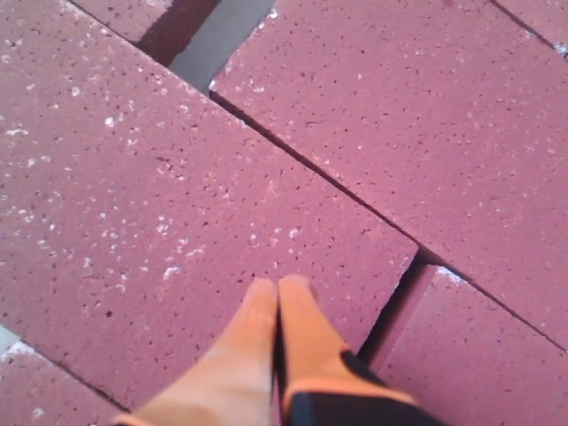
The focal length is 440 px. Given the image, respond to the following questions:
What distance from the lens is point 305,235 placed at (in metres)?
0.185

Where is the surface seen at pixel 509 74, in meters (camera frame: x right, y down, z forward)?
(0.107, -0.057, 0.209)

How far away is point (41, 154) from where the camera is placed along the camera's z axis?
172 millimetres

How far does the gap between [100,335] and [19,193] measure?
6.3 cm

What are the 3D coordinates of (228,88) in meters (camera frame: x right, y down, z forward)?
(-0.023, -0.046, 0.189)

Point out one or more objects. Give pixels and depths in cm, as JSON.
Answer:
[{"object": "dark slit", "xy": [399, 306], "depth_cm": 18.6}, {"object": "middle-row brick", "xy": [178, 223], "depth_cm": 17.8}]

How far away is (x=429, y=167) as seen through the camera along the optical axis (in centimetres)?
19.6

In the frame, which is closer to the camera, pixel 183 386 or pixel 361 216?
pixel 183 386

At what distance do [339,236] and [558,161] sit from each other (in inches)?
4.35

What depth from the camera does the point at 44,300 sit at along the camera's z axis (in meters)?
0.166

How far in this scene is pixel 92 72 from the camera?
180 mm

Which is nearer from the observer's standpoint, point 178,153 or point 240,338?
point 240,338

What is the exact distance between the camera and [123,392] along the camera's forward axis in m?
0.167

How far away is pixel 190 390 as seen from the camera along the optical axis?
0.220ft

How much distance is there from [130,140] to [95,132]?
14 mm

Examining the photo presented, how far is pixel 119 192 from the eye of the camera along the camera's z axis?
17.5 centimetres

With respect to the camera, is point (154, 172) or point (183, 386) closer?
point (183, 386)

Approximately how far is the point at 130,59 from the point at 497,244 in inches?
6.96
